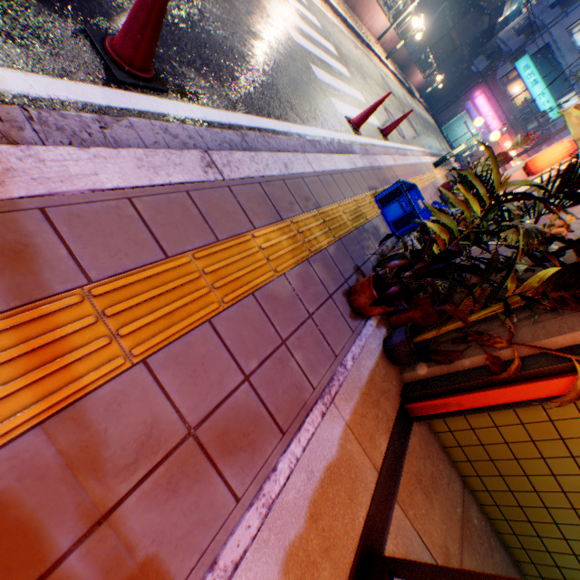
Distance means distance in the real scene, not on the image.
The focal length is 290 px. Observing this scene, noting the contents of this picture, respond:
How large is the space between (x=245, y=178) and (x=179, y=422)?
161 cm

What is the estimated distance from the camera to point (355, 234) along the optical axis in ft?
10.0

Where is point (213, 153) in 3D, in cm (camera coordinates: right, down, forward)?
(-51, -90, 192)

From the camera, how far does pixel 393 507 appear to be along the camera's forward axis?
67.8 inches

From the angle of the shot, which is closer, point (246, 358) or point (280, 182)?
point (246, 358)

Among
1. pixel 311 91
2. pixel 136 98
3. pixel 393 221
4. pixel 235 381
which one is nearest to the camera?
pixel 235 381

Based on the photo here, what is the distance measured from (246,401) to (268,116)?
3.12 metres

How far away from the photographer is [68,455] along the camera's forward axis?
848 mm

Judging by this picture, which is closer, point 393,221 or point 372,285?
point 372,285

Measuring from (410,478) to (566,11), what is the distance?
47145mm

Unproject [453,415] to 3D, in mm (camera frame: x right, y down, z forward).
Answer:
(1211, 929, 2146)

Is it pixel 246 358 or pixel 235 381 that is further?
pixel 246 358

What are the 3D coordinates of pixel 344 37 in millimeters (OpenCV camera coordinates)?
(1978, -9104, 10461)

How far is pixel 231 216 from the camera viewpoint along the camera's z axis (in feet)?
5.87

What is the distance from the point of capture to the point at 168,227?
1425mm

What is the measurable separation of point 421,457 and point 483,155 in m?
44.1

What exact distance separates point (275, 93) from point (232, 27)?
36.3 inches

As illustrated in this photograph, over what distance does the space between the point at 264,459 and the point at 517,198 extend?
209 cm

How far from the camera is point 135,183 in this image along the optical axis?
1.40 metres

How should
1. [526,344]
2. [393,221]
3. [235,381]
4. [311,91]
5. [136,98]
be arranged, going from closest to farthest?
1. [235,381]
2. [526,344]
3. [136,98]
4. [393,221]
5. [311,91]

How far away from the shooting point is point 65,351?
3.09ft

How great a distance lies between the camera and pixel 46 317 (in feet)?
3.09

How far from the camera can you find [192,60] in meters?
2.62
